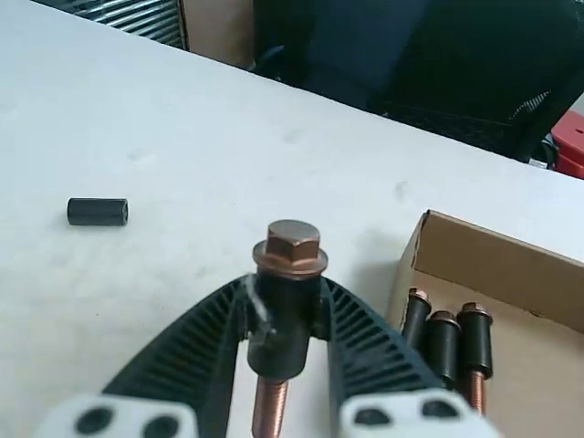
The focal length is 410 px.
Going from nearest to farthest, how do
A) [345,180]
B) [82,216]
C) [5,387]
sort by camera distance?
1. [5,387]
2. [82,216]
3. [345,180]

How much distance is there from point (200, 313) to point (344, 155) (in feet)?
1.11

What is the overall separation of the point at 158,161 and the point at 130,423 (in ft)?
1.05

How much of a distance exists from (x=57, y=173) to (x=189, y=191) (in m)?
0.10

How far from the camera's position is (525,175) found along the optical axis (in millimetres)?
461

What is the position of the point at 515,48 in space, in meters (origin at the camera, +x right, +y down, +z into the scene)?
(0.281, -0.223, 0.541)

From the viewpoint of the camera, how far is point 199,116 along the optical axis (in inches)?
17.25

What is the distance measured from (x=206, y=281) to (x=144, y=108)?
24.4 cm

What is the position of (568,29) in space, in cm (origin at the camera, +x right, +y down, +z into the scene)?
(33.2, -23.5, 50.7)

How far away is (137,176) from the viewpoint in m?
0.34

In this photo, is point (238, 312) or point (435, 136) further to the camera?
point (435, 136)

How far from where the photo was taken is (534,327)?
28.9 centimetres

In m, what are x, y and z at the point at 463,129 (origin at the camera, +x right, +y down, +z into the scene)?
(0.266, -0.147, 0.675)

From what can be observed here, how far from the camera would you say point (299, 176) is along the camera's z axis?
15.14 inches

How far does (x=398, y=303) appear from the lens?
25.1cm

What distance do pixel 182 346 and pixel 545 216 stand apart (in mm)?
408

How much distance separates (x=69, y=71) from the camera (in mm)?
463

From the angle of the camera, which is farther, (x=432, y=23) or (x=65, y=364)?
(x=432, y=23)

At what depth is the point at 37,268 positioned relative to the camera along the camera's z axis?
0.26 meters

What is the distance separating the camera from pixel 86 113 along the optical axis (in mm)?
403

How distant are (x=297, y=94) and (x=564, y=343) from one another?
38.8 cm

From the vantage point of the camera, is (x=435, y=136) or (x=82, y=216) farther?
(x=435, y=136)

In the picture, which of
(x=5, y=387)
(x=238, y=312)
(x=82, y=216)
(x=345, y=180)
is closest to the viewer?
(x=238, y=312)
